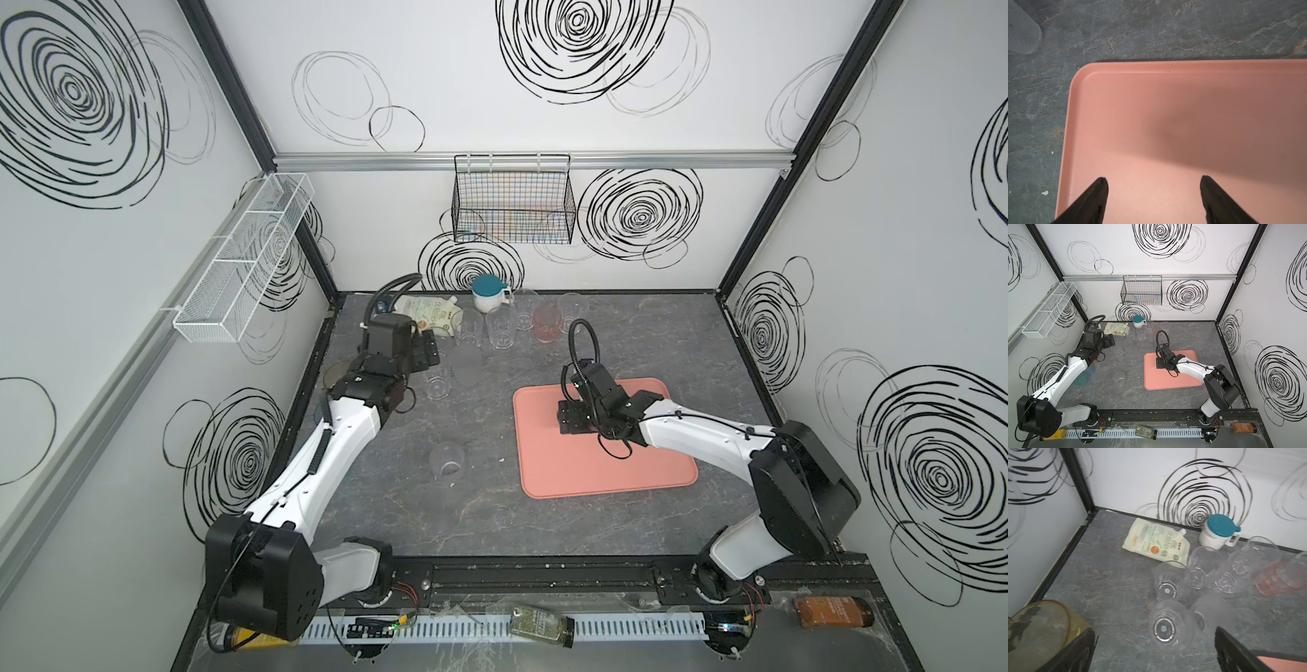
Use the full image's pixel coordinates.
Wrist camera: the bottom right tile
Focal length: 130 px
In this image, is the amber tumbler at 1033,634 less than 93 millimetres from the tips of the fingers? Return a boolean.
false
